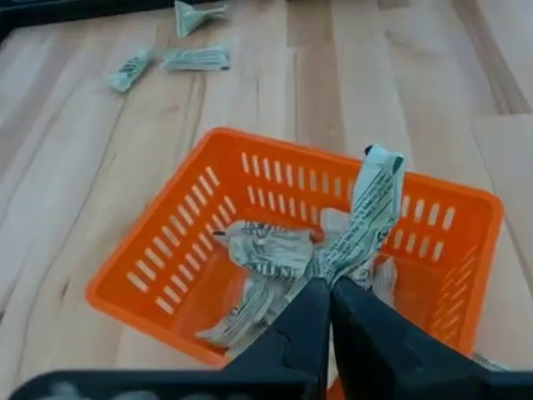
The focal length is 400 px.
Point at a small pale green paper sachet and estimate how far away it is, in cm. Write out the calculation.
Position in the image: (208, 59)
Opposite edges: (163, 60), (227, 57)
Size in the image = sqrt((227 - 163)^2 + (60 - 57)^2) = 64 px
Real size ≈ 5.7 cm
Distance from the camera = focal length * real size / size in the image = 400 * 5.7 / 64 = 35.6 cm
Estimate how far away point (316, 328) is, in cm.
7.4
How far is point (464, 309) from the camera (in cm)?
15.0
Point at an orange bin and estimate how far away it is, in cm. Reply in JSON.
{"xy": [251, 177], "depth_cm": 23.1}
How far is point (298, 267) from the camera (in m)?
0.203
